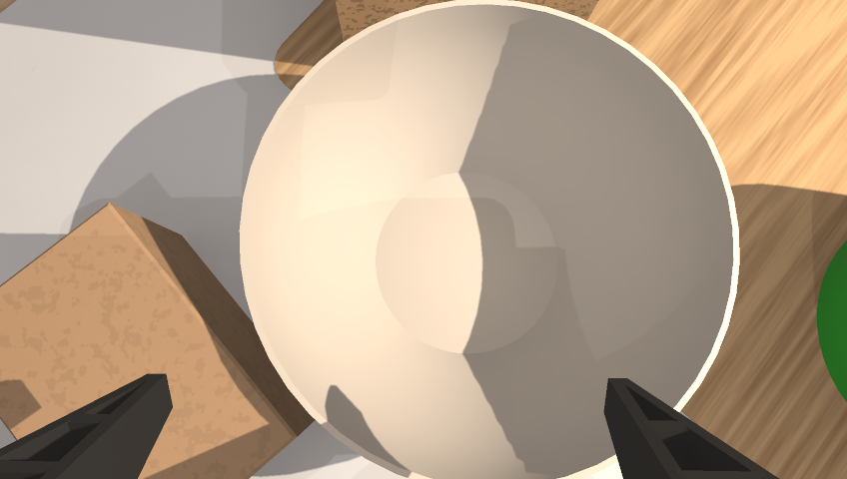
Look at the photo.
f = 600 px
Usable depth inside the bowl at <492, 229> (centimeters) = 5.8cm
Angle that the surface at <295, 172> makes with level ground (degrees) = 71°
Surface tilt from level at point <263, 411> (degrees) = 1°
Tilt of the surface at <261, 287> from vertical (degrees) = 7°
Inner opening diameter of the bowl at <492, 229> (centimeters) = 11.5cm
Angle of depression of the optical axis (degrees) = 81°
